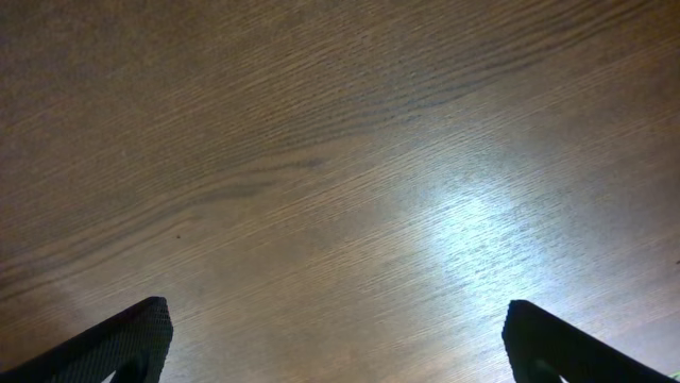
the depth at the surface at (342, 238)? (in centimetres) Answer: I'd estimate 26.7 centimetres.
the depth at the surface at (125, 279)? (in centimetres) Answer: I'd estimate 26.1 centimetres.
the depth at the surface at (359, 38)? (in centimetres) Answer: I'd estimate 21.8 centimetres.
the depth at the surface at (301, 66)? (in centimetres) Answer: I'd estimate 22.0 centimetres.
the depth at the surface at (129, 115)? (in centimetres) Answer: I'd estimate 22.0 centimetres.
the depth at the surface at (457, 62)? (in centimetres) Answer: I'd estimate 22.9 centimetres.
